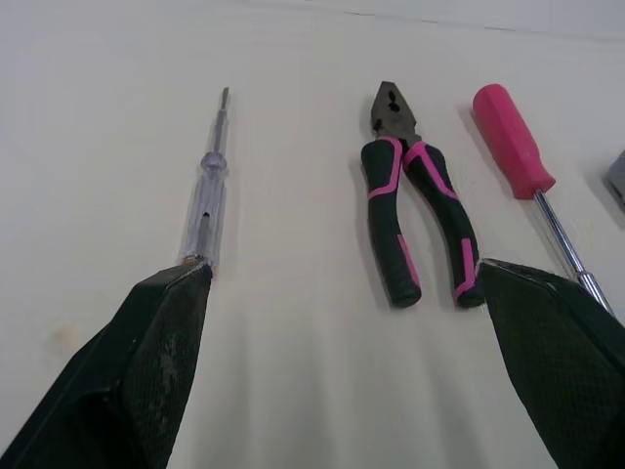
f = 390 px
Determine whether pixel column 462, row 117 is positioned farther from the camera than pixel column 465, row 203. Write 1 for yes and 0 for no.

1

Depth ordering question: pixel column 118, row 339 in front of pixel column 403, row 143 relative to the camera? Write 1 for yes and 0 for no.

1

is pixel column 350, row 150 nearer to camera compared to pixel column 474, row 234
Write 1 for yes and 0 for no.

0

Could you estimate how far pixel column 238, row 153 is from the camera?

About 219 mm

